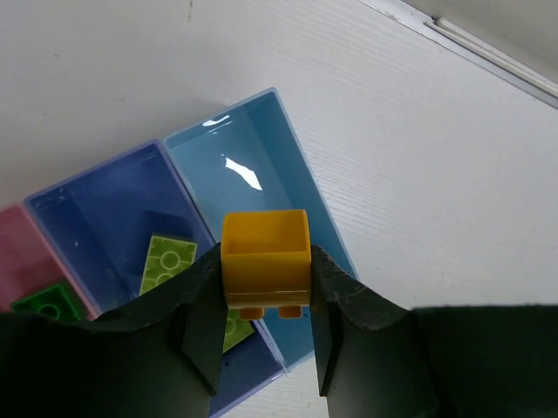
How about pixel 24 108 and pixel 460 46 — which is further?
pixel 460 46

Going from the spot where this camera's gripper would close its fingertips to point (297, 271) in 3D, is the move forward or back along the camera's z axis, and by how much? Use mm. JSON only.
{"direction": "back", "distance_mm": 25}

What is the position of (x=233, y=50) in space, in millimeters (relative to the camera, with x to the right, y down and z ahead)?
(-37, -126, 262)

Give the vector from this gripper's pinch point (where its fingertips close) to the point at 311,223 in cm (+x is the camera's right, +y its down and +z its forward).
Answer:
(2.9, -0.9, 11.2)

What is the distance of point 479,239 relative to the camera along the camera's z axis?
0.358m

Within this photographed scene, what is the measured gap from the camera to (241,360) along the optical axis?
24.7 centimetres

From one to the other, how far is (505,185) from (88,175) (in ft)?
1.270

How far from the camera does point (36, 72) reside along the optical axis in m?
0.225

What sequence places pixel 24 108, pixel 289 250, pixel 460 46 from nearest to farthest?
pixel 289 250 → pixel 24 108 → pixel 460 46

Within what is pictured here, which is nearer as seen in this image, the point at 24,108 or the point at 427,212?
the point at 24,108

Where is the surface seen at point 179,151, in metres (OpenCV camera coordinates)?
(-0.077, -0.047, 0.254)

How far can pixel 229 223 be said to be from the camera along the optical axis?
137mm

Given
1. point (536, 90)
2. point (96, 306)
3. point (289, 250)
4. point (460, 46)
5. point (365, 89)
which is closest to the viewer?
point (289, 250)

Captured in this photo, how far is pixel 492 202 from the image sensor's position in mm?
358

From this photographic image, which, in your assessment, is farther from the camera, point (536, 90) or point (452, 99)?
point (536, 90)

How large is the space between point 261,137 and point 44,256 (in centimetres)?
17.7

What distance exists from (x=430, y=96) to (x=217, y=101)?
0.200 m

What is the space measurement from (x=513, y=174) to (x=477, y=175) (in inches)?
2.02

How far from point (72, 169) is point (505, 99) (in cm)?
40.3

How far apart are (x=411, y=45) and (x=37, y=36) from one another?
0.295m

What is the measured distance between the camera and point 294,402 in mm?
311

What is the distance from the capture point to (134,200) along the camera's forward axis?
248 mm

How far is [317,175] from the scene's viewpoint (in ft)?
0.965

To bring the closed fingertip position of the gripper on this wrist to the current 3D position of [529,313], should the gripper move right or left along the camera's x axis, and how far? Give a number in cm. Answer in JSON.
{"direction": "right", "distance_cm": 3.1}

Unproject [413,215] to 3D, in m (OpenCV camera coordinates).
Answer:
(0.128, 0.002, 0.329)

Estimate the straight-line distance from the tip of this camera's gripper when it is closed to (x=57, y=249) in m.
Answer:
0.115

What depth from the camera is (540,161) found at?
373 millimetres
